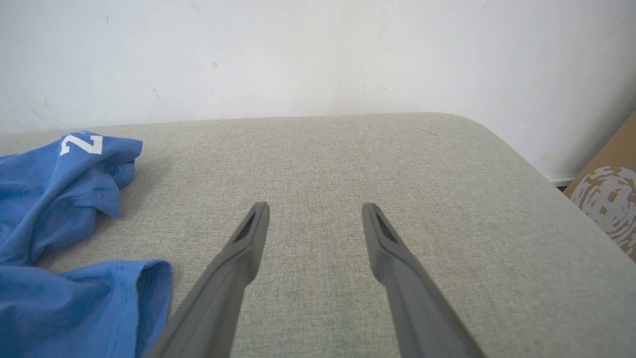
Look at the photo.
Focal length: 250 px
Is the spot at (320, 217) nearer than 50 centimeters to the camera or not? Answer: Yes
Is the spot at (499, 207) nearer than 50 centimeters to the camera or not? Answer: Yes
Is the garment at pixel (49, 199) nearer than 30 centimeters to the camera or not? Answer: Yes
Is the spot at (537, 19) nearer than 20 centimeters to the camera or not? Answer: No
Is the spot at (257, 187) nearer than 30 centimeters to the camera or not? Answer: Yes
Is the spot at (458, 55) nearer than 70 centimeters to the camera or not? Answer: Yes
